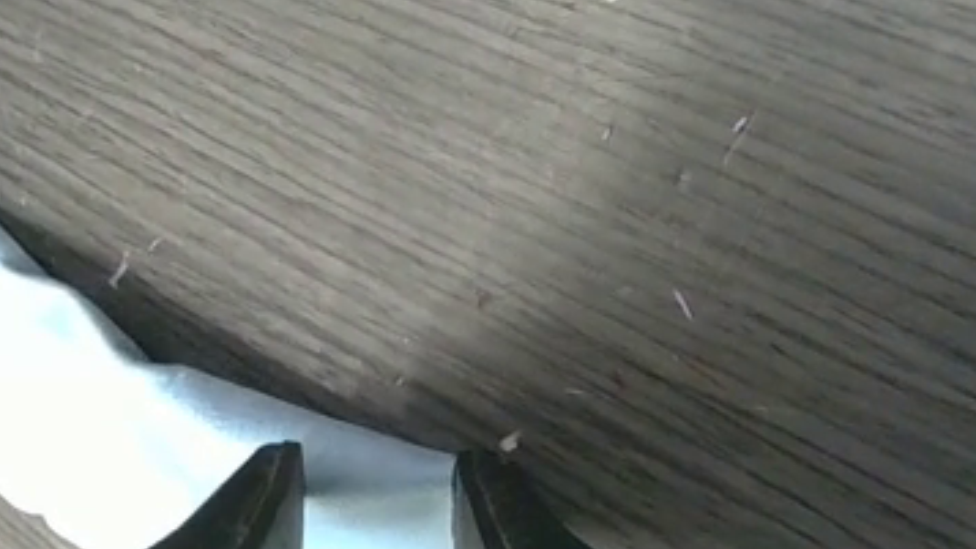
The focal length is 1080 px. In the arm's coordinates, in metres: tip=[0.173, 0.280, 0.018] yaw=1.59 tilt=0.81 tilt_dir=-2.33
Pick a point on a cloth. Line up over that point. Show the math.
Cloth: pixel (99, 441)
Going straight down, the gripper lands at: (401, 459)
Error right in the picture ≈ -0.067 m
Error up in the picture ≈ -0.015 m
Picture right, in the arm's axes = (cos(yaw), sin(yaw)) = (cos(1.59), sin(1.59)) = (-0.019, 1.000)
Picture up, in the arm's axes = (-sin(yaw), cos(yaw)) = (-1.000, -0.019)
Move = error right × picture right + error up × picture up = -0.067 × (-0.019, 1.000) + (-0.015) × (-1.000, -0.019) = (0.016, -0.067) m
Goal = tip + move = (0.173, 0.280) + (0.016, -0.067) = (0.189, 0.213) m
Length of the move = √(0.016² + (-0.067)²) = 0.069 m
Lined up before moving (within 0.02 m)? 0.069 ≥ 0.02, so no
